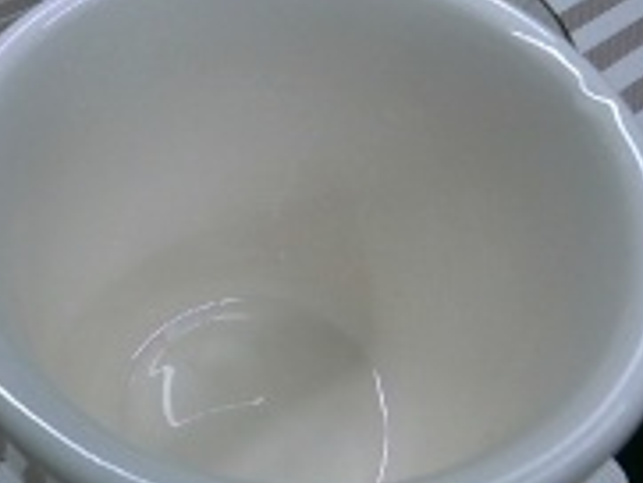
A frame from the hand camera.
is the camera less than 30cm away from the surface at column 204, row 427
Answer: yes
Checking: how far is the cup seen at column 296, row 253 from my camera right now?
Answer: 12.7cm
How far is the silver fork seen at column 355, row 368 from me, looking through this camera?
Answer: no silver fork in this image
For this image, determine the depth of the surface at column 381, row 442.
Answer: 11.8cm
